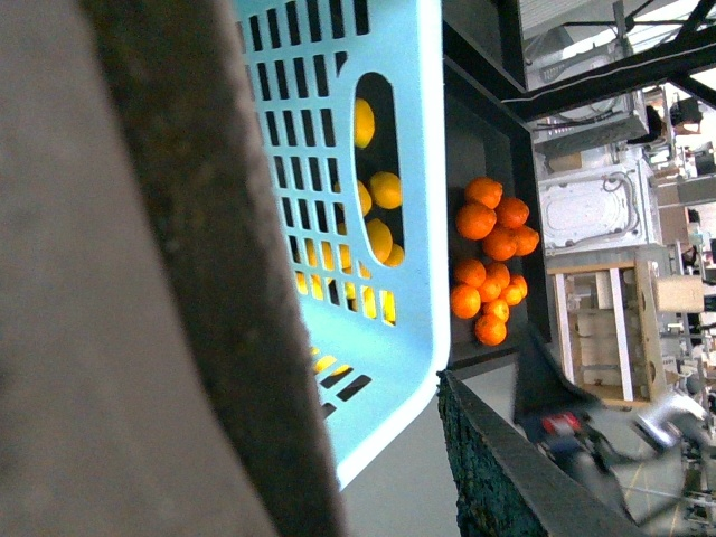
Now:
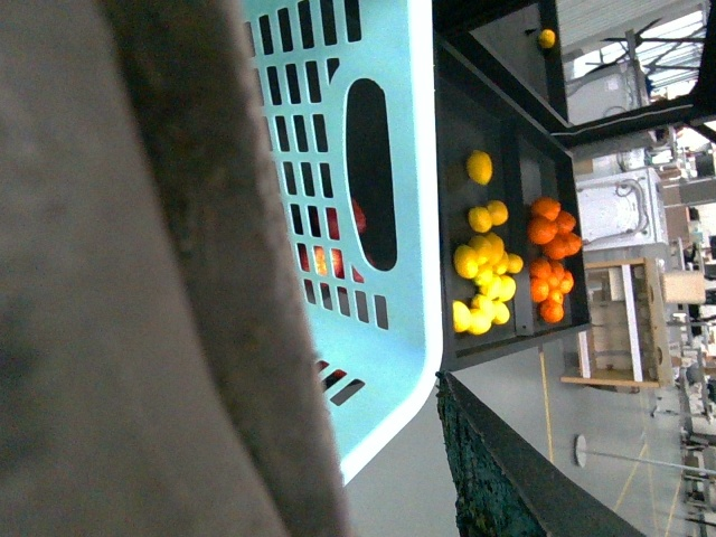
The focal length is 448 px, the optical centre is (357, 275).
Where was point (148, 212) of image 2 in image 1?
moved
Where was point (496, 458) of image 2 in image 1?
on the gripper
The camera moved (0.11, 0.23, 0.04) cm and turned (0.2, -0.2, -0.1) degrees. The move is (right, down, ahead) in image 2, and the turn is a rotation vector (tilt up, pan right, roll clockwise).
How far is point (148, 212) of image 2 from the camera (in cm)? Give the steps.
Same point in image 1: it moved, so can't triangulate
Depth by eye ≈ 6.8 cm
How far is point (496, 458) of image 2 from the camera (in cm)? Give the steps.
Same point in image 1: it moves with the camera, so can't triangulate
Depth by eye ≈ 6.9 cm
